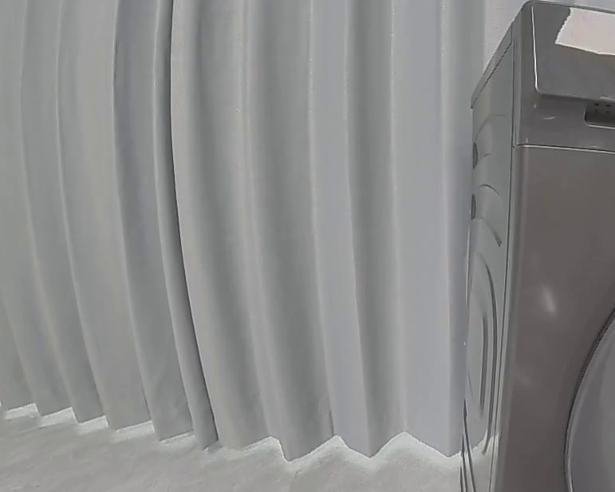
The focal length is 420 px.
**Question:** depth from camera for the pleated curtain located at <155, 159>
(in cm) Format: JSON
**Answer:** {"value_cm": 95.5}

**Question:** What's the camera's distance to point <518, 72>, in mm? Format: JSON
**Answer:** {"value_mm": 309}

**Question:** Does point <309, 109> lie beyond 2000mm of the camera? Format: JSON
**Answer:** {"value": false}

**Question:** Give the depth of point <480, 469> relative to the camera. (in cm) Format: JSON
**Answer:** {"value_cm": 46.0}

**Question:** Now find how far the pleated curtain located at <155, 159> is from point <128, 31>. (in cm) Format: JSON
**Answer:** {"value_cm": 33.0}

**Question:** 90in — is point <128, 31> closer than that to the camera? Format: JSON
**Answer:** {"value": true}

